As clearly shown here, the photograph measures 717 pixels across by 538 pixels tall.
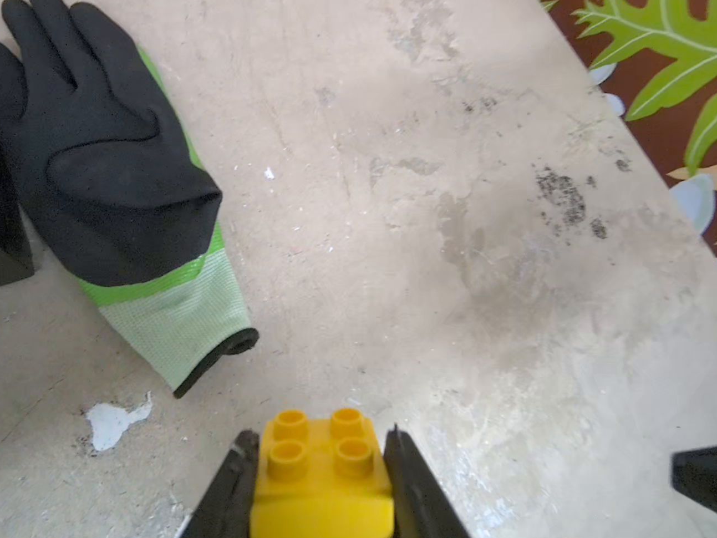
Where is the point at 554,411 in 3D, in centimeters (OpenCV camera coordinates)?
(13.9, 9.5, 28.9)

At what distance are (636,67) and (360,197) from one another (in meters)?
0.43

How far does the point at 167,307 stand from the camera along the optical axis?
19.3 cm

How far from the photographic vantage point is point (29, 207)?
0.18m

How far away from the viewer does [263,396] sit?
0.21 metres

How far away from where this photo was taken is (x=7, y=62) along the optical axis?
18.9 centimetres

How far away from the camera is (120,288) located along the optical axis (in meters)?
0.19

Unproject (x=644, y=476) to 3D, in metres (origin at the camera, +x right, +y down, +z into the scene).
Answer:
(0.207, 0.141, 0.304)

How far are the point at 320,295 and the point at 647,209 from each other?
14.36 inches

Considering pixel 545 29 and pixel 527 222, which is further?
pixel 545 29

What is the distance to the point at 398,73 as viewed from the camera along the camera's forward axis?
33.1 cm

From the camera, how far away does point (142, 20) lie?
249 mm

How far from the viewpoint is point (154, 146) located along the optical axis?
206mm

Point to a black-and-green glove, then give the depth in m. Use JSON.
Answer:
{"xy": [103, 164], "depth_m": 0.193}

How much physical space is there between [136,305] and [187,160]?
0.273 feet

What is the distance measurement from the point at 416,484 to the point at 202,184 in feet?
0.60

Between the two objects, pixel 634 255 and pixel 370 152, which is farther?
pixel 634 255

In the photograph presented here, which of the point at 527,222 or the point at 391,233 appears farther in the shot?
the point at 527,222
